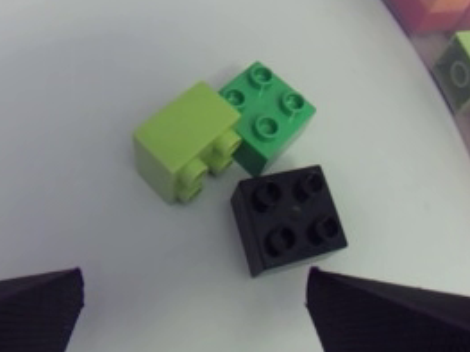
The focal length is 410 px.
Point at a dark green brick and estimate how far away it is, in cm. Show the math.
Pixel: (267, 113)
Endpoints: (221, 88), (288, 145)
Apparent size = sqrt((288 - 221)**2 + (145 - 88)**2) = 88 px
Real size ~ 3.2 cm
Distance = focal length * real size / apparent size = 410 * 3.2 / 88 = 14.9 cm
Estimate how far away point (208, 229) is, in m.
0.15
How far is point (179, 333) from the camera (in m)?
0.13
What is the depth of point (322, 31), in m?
0.20
